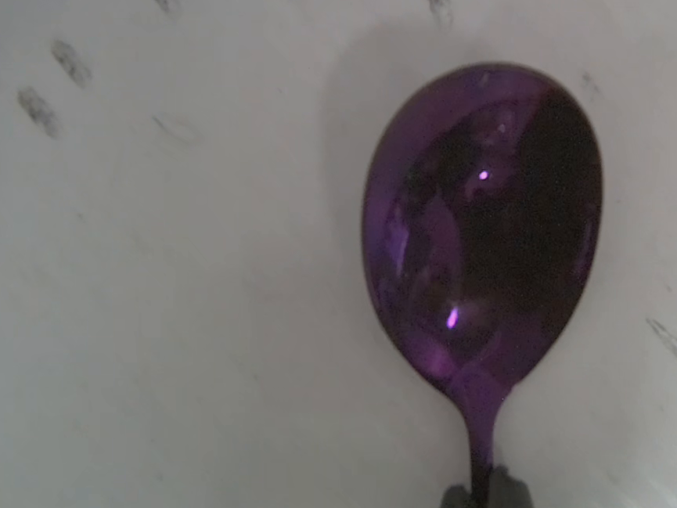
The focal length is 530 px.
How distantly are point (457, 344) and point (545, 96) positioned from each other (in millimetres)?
40

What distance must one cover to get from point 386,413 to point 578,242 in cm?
4.6

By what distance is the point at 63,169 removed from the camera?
109 mm

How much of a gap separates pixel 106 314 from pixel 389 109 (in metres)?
0.064

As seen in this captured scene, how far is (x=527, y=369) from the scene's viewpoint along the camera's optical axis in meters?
0.086

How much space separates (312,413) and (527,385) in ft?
0.131

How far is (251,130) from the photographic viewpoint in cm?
10.0

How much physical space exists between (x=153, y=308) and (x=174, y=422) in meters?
0.020

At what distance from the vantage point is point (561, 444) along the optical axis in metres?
0.094

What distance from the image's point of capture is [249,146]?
101 mm

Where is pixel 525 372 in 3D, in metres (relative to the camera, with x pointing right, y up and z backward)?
(0.032, -0.018, -0.086)

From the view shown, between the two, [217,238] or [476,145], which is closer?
[476,145]

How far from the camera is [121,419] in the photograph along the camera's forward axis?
0.111 meters

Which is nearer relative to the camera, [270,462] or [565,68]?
[565,68]

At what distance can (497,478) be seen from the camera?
9.0 centimetres

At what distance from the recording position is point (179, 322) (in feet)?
0.351

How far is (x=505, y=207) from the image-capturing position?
8.0cm

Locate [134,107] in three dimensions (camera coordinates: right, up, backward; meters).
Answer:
(-0.037, 0.026, -0.104)

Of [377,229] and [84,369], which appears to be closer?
[377,229]

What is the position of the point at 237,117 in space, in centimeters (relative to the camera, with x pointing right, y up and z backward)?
(-1.8, 2.4, -10.0)
